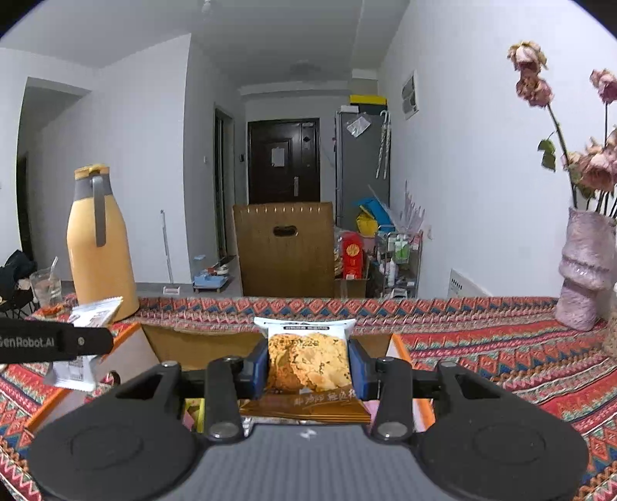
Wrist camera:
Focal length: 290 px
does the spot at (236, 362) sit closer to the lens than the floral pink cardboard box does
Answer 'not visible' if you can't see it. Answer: not visible
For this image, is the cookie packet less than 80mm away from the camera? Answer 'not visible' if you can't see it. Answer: no
